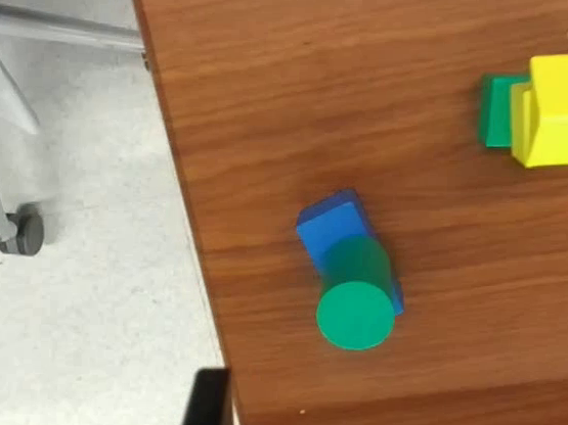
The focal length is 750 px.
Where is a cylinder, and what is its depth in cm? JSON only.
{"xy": [355, 293], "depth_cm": 28.0}
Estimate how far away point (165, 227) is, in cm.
118.3
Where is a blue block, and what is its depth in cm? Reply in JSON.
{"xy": [334, 222], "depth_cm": 33.6}
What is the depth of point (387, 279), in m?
0.302
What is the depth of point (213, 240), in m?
0.376
